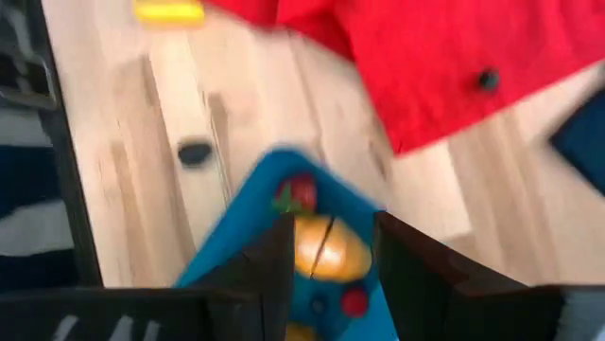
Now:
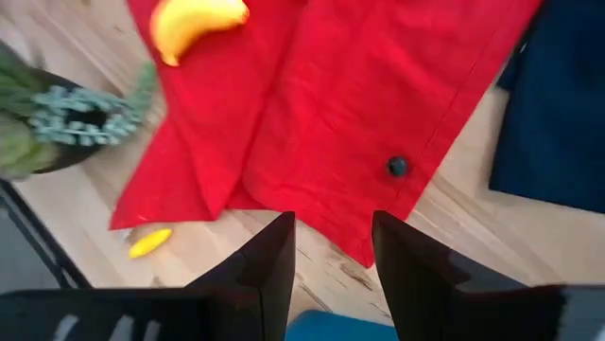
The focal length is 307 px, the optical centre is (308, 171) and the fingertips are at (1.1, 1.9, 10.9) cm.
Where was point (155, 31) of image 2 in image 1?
out of view
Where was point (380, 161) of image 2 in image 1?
[471, 70]
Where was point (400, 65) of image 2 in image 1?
out of view
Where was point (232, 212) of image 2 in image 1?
[288, 33]
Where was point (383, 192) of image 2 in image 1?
[456, 97]
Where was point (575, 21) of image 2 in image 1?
out of view
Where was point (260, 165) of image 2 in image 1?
out of view
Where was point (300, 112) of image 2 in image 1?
out of view
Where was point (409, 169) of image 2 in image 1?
[495, 90]
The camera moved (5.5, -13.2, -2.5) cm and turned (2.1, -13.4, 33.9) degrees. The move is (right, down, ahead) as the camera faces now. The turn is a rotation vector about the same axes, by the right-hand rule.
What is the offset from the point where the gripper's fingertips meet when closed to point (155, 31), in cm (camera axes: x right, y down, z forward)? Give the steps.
Match in image 1: out of view, so can't triangulate
Depth ≈ 26.3 cm
Right of the camera ≈ -13.3 cm
Down from the camera ≈ -12.1 cm
From the fingertips = (right, down, depth) − fingertips = (-13.3, -12.1, 26.3) − (1.1, 1.9, 10.9) = (-14.4, -14.0, 15.4) cm
Between the fingers? no
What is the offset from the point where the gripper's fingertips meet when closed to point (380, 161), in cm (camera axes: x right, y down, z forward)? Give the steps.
Match in image 1: (471, 70)
Lens distortion: small
With the camera's turn undone = (471, 70) rotated by (-2.1, 13.4, -33.9) degrees = (471, -35)
Disparity in y = -35 − 161 = -196 px
Pixels from centre = -35 − 171 = -206 px
Depth = (focal length × move down − pixels from centre × move ahead) / disparity = (307 × (-13.2) − (-206) × (-2.5)) / (-196) = (-4052.4 − 515) / (-196) = -4567.4 / (-196) = 23.3 cm
Right of the camera = (x − centre x) × depth / focal length = (380 − 308) × 23.3 / 307 = 5.5 cm
Down from the camera = (y − centre y) × depth / focal length = (161 − 171) × 23.3 / 307 = -0.8 cm
From the fingertips = (right, down, depth) − fingertips = (5.5, -0.8, 23.3) − (1.1, 1.9, 10.9) = (4.4, -2.7, 12.4) cm
Between the fingers? no
